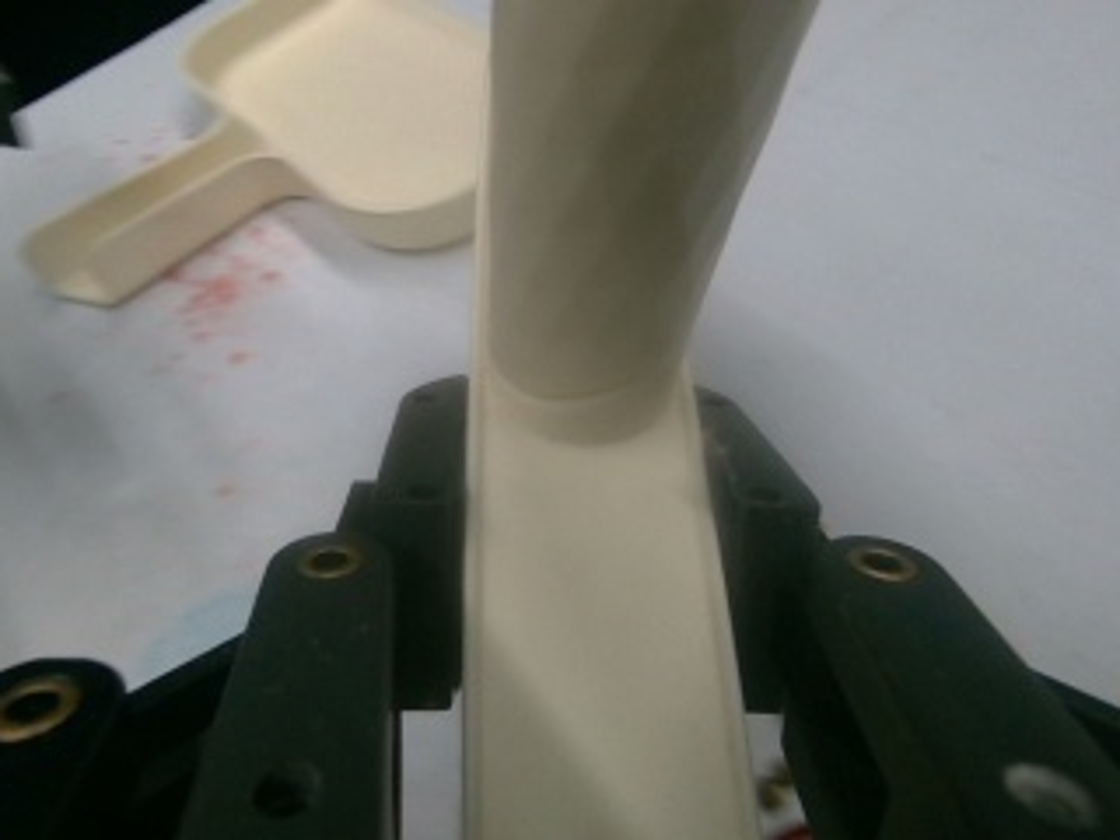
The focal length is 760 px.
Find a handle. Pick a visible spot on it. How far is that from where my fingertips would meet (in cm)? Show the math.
Where the fingertips would meet: pixel (559, 464), depth ≈ 11.2 cm
Handle: pixel (131, 232), depth ≈ 23.8 cm
Forward = object depth - fingertip depth = 23.8 - 11.2 = 12.6 cm
Right of the fingertips ≈ -12.4 cm
Down from the fingertips ≈ -6.5 cm
Total distance = sqrt(forward^2 + right^2 + down^2) = sqrt(12.6^2 + (-12.4)^2 + (-6.5)^2) = 18.8 cm
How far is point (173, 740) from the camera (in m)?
0.065
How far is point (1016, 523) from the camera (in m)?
0.154
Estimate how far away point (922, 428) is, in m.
0.170
